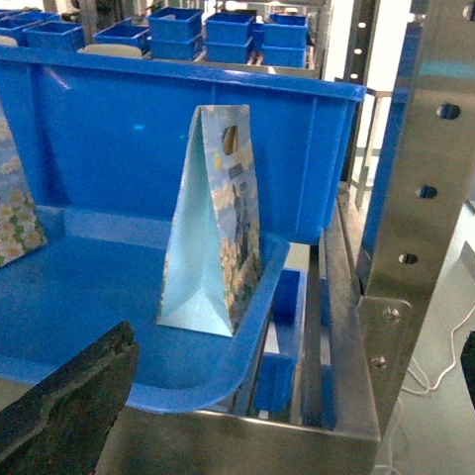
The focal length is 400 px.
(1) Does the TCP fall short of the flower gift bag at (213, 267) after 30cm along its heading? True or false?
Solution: false
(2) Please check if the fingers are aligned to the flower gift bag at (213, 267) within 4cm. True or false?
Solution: false
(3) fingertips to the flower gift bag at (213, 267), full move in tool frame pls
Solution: left by 4.6cm, down by 7.8cm, forward by 15.1cm
